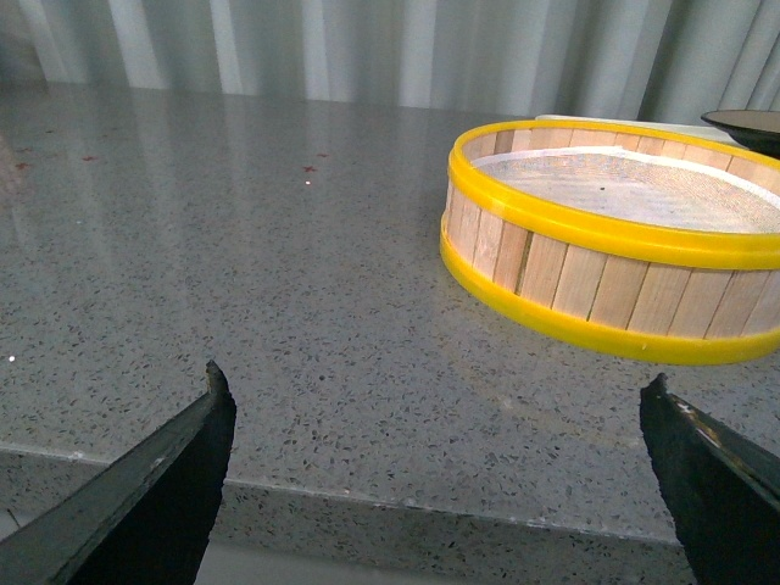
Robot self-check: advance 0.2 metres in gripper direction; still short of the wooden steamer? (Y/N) N
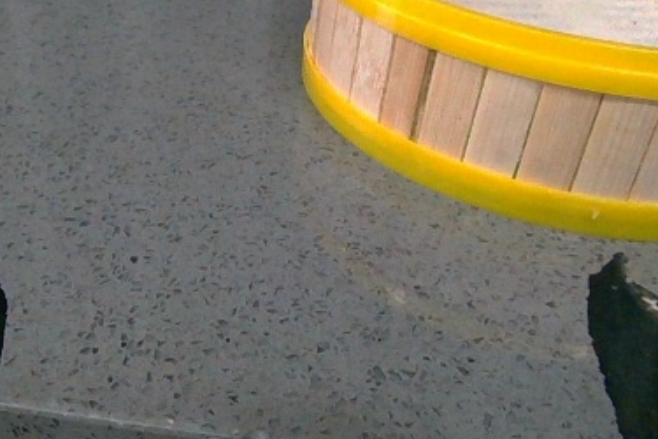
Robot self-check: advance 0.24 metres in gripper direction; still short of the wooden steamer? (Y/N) N
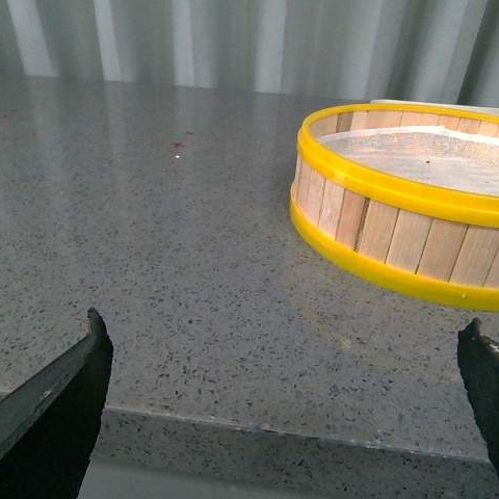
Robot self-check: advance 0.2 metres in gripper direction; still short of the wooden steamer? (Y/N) N
